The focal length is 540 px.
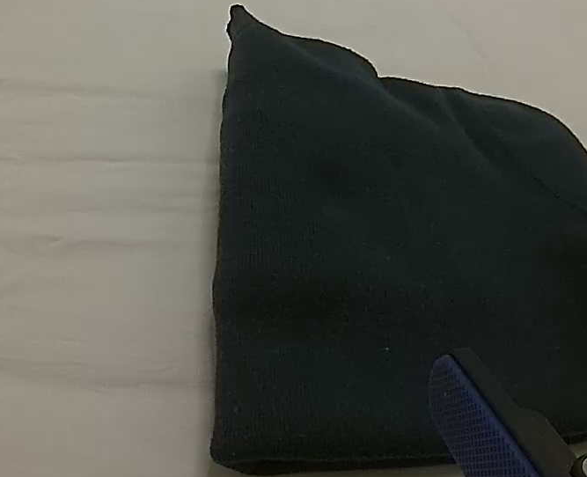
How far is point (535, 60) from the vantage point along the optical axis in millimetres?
544

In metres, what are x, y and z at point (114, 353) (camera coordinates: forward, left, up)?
(0.264, 0.089, -0.060)

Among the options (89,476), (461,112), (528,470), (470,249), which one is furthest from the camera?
(461,112)

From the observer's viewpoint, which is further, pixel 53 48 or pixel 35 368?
pixel 53 48

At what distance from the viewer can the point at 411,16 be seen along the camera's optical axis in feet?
1.826

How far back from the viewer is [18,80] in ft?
1.272

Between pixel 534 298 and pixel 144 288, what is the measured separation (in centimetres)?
22.6

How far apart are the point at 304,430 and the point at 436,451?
67 millimetres

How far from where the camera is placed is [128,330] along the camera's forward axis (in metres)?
0.273

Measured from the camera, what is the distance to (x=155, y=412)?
0.813ft

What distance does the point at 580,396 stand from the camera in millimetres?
267

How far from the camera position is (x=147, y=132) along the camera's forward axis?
370 mm

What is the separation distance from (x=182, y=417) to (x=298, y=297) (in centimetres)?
8.2

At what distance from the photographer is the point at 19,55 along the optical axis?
0.410 meters

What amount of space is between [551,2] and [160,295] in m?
0.696

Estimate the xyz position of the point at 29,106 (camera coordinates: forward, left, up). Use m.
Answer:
(0.371, 0.198, 0.100)

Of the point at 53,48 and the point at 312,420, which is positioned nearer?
the point at 312,420
